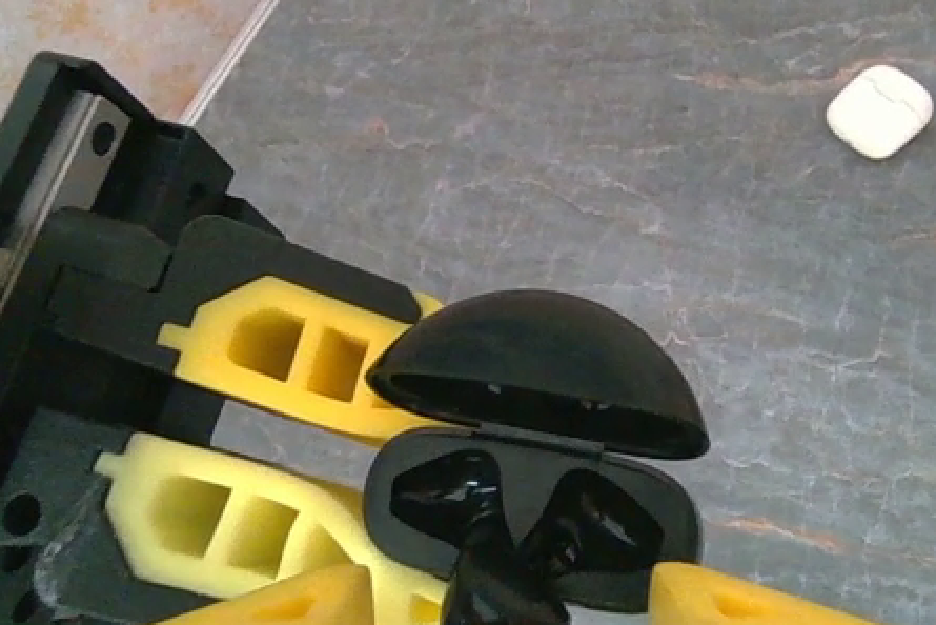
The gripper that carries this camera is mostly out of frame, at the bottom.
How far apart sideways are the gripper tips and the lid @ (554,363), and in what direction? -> 5 millimetres right
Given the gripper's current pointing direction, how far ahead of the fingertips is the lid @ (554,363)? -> 22 millimetres
